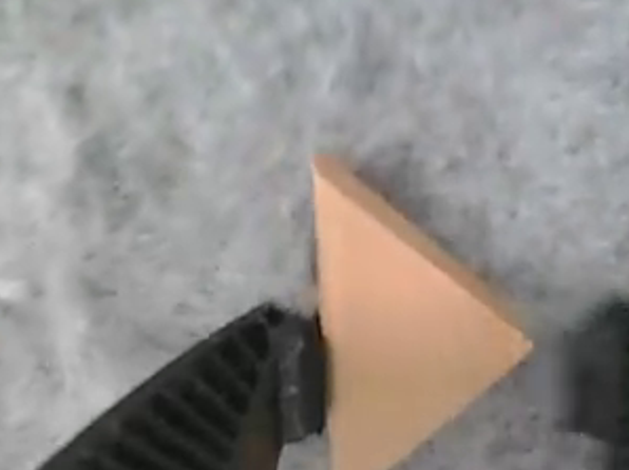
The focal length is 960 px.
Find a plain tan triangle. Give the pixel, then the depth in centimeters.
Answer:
[399, 321], 11.2 centimeters

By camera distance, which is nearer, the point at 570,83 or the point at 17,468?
the point at 570,83

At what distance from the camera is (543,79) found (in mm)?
103

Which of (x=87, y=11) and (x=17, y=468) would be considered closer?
(x=87, y=11)

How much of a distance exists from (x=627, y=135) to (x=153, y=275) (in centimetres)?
5.7

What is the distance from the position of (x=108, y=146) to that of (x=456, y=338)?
0.149 feet

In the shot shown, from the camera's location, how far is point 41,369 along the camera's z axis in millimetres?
123

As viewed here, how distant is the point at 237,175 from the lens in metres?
0.109

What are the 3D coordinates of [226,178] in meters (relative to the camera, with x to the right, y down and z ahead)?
(-0.010, -0.006, 0.109)

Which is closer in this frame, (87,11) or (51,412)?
(87,11)

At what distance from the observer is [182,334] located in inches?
4.71

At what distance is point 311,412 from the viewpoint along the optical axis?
0.115m

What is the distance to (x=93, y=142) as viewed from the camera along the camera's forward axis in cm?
10.7

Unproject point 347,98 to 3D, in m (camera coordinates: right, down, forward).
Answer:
(0.004, -0.015, 0.104)

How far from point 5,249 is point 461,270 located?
53 millimetres

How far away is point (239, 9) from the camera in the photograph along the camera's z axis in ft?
0.325

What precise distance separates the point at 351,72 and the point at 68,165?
0.033m

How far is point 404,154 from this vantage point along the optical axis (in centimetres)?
10.7
